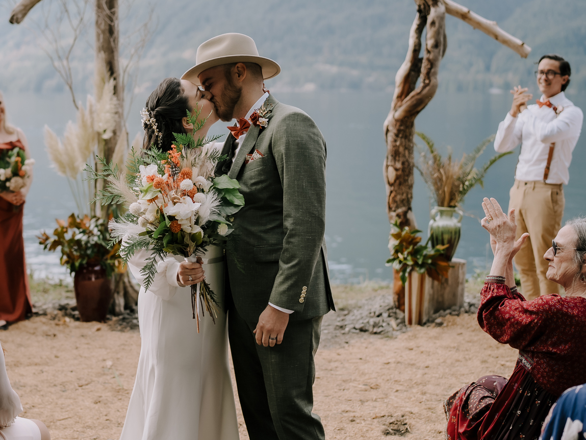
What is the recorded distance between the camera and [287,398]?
291 centimetres

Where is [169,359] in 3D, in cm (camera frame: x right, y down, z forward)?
(-52, 59, 302)

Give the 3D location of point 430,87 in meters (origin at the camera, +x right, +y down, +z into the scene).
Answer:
(1.28, -1.25, 7.21)

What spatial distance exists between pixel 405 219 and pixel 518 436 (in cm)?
465

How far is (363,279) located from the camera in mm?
11669

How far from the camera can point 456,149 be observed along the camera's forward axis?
142 ft

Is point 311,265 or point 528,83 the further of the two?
point 528,83

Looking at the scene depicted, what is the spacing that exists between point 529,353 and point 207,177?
1415 mm

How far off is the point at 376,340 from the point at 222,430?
385 cm

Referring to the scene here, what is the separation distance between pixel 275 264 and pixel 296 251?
185 mm

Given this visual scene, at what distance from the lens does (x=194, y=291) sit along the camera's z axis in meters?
2.98

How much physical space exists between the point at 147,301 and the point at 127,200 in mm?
461

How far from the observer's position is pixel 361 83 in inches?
3005

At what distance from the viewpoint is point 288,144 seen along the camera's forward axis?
9.36 ft

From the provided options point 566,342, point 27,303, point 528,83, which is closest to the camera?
point 566,342

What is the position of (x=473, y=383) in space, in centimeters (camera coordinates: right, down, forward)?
(77, 71, 323)

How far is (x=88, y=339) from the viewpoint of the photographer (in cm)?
653

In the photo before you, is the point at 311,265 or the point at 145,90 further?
the point at 145,90

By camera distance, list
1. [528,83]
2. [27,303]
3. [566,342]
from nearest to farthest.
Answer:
[566,342] < [27,303] < [528,83]

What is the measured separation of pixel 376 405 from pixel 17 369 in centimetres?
286

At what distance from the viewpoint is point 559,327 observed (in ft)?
9.11

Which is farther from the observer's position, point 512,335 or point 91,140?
point 91,140

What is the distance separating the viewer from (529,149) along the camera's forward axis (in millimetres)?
6879
